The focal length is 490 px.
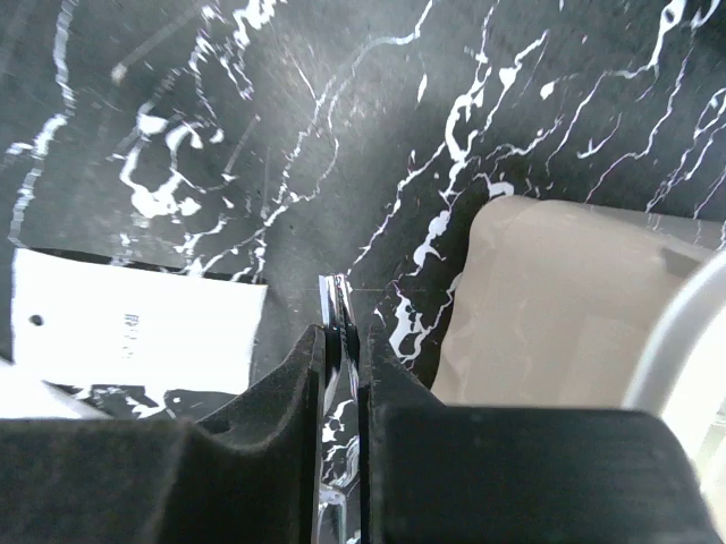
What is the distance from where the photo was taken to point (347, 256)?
225 millimetres

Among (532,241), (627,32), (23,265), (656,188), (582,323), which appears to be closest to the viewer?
(582,323)

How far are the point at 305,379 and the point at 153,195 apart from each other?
5.20 inches

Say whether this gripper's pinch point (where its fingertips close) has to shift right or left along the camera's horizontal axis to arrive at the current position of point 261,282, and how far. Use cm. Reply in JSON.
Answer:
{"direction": "left", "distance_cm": 4.0}

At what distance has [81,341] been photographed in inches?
8.17

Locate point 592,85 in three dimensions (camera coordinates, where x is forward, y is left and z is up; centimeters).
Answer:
(22.3, -10.5, 8.5)

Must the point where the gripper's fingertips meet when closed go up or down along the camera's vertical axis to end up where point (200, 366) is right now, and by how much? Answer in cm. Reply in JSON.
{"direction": "down", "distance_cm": 2.4}

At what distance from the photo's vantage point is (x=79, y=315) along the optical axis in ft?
0.67

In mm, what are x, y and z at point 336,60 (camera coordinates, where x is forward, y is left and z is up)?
(193, 10, 83)

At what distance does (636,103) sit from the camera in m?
0.23

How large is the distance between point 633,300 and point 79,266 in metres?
0.20

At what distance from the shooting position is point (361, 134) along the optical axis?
0.21 m

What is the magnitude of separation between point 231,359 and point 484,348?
0.12m

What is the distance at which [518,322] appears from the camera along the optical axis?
0.551 feet

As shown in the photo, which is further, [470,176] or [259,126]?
[470,176]

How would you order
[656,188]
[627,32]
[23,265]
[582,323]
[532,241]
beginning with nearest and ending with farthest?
[582,323] → [532,241] → [23,265] → [627,32] → [656,188]

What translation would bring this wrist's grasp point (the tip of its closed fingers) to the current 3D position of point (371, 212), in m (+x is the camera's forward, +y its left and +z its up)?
(0.071, -0.009, 0.046)

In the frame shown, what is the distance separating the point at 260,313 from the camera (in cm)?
22.3

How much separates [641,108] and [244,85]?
0.606 ft

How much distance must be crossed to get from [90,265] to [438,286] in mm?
153

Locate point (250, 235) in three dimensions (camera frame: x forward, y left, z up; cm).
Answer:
(21.0, 4.8, 1.6)

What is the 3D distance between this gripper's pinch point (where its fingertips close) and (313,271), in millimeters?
79

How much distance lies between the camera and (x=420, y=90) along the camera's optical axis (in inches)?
8.08

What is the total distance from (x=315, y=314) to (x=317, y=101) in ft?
0.31

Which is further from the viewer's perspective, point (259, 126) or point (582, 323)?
point (259, 126)

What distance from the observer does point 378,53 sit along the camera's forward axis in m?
0.20

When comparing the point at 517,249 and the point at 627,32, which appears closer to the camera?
the point at 517,249
